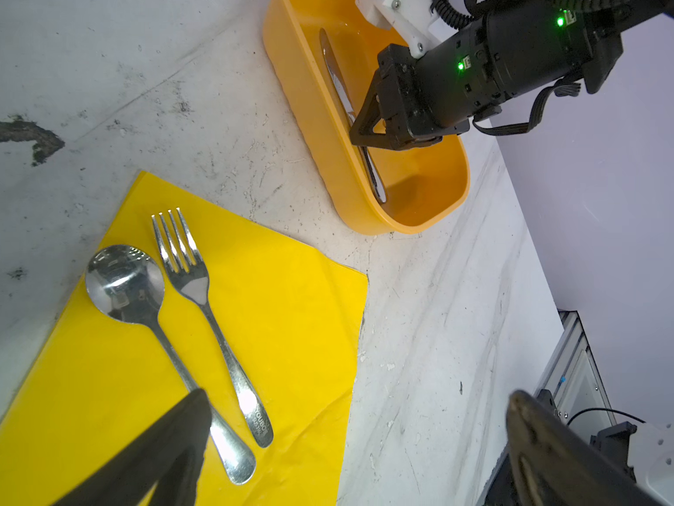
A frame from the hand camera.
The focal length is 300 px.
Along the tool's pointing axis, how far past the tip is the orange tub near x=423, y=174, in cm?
Moving straight along its axis, the tool tip reaches the level of the orange tub near x=423, y=174 after 29.6 centimetres.

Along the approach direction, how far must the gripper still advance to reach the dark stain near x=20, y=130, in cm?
Only counting the approach direction, the dark stain near x=20, y=130 is forward of the fingertip plane by 11.7 centimetres.

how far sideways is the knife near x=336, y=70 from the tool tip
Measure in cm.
Lining my fingers up with the knife near x=336, y=70 takes a sideways move of 2.4 centimetres to the left.

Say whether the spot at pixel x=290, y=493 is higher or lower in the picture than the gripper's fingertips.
In the picture, the spot at pixel x=290, y=493 appears lower than the gripper's fingertips.

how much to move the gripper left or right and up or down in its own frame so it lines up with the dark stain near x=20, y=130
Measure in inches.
In gripper coordinates, pointing the fingers straight at the dark stain near x=20, y=130 calls for a shift of 7.6 inches to the left and 2.5 inches up.

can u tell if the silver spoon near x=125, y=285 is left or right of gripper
To line up with the silver spoon near x=125, y=285, the gripper must shift left.

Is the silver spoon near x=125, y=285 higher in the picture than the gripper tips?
Yes.

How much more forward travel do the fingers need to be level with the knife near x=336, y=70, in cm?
Moving straight along its axis, the tool tip reaches the level of the knife near x=336, y=70 after 30.4 centimetres.

